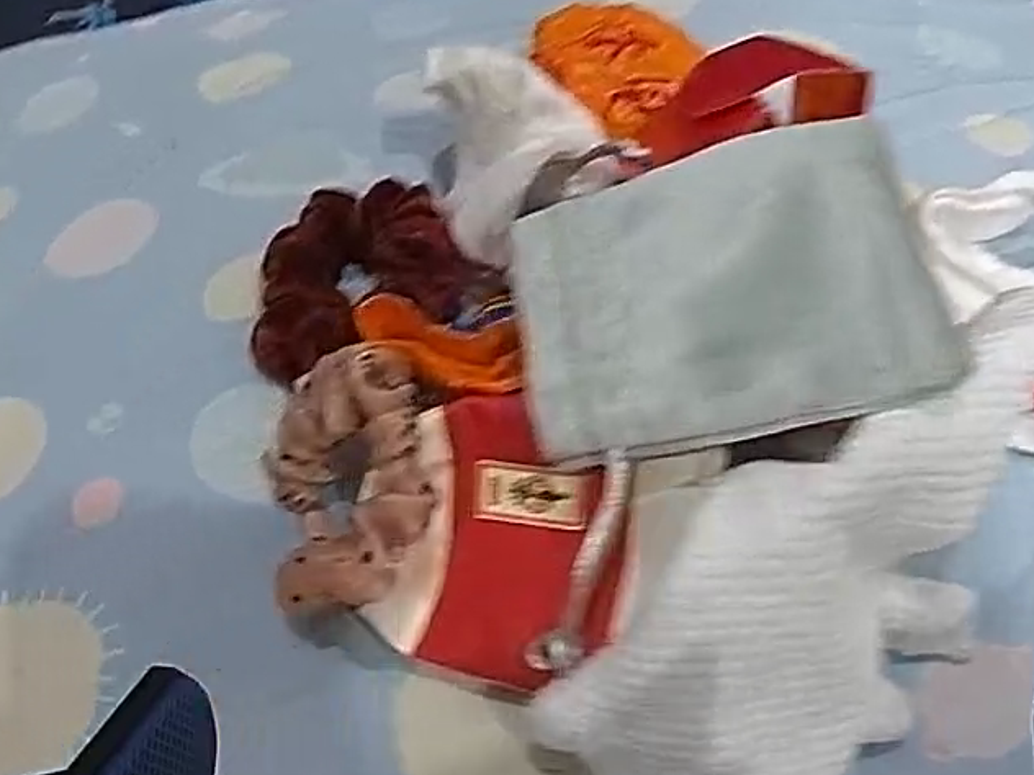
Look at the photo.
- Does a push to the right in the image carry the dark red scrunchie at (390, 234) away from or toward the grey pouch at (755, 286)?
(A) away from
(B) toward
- B
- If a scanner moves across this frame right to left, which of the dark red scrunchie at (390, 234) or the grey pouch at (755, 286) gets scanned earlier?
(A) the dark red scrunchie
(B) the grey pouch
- B
